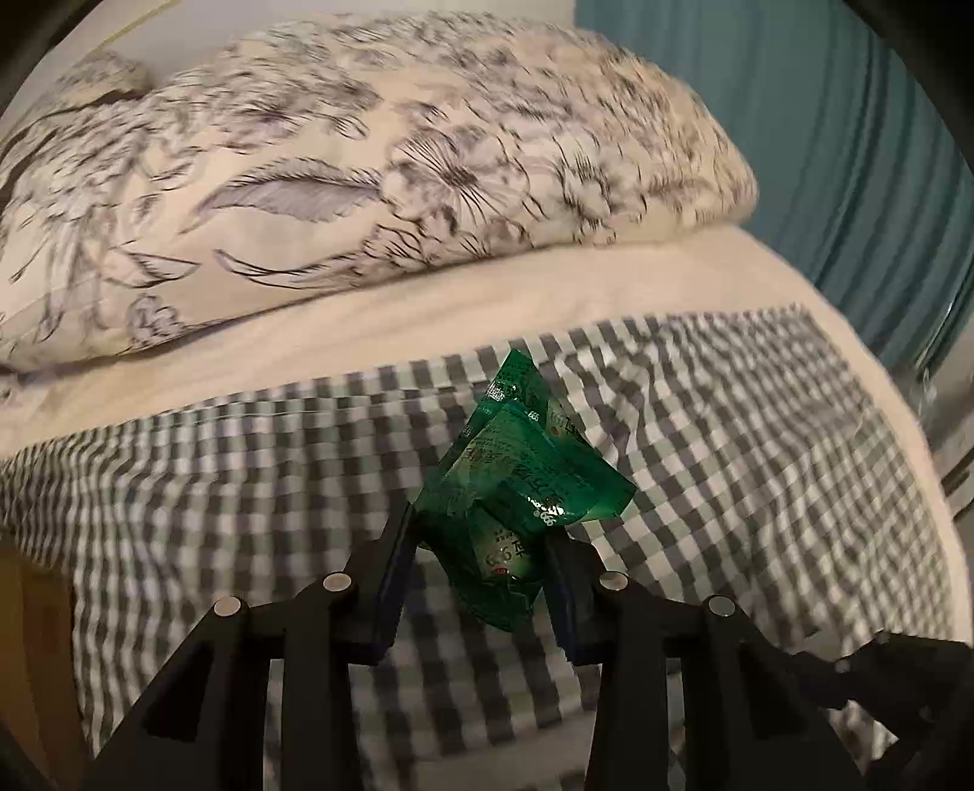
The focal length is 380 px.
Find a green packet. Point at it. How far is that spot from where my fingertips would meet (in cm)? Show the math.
Where the fingertips would meet: pixel (471, 515), depth ~ 13.1 cm
Green packet: pixel (518, 473), depth ~ 10.0 cm
Ahead = object depth - fingertip depth = 10.0 - 13.1 = -3.1 cm
Right of the fingertips ~ 1.3 cm
Down from the fingertips ~ -2.0 cm
Distance = sqrt(ahead**2 + right**2 + down**2) = sqrt((-3.1)**2 + 1.3**2 + (-2.0)**2) = 3.9 cm
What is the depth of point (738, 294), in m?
0.27
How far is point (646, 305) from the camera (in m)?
0.25
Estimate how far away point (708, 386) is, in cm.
18.8
